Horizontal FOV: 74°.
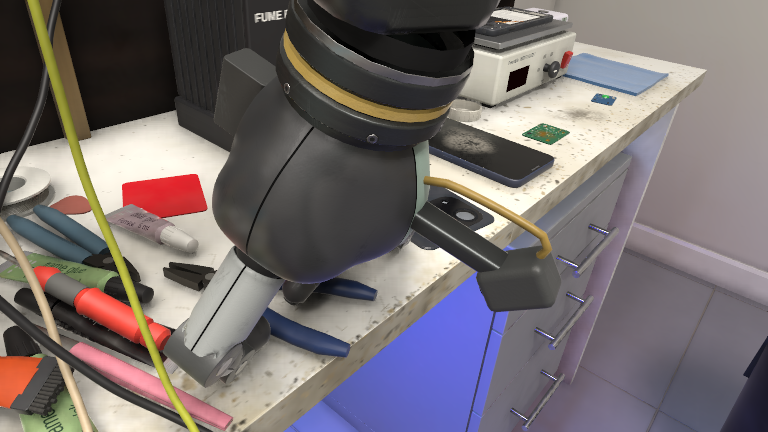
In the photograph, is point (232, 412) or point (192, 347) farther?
point (232, 412)

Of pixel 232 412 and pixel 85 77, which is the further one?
pixel 85 77

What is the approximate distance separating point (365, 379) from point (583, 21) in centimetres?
127.7

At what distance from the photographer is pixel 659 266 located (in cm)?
166.7

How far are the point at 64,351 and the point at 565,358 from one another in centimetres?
118.3

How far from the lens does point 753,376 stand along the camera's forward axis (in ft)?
2.79

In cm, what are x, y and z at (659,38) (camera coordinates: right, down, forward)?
(79.2, -51.1, 146.3)

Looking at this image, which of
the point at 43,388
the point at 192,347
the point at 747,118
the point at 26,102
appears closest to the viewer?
the point at 192,347

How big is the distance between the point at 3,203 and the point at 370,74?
0.32 m

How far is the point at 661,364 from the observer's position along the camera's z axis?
51.10 inches

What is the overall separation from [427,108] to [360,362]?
180 mm

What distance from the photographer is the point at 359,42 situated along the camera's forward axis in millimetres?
136

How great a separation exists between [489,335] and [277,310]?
1.649 ft

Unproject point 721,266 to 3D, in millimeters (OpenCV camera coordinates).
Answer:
(1040, 156, 1567)

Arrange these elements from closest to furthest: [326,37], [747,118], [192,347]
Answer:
[326,37]
[192,347]
[747,118]

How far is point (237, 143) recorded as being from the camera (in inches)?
7.14

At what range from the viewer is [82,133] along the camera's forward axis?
456 mm

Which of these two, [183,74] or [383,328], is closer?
[383,328]

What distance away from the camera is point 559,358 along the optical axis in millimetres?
1164

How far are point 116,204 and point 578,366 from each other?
3.924ft

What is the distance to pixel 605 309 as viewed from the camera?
1.47 metres

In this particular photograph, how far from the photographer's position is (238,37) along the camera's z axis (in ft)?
1.28

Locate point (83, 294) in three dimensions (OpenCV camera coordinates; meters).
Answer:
(-0.150, 0.039, 0.255)
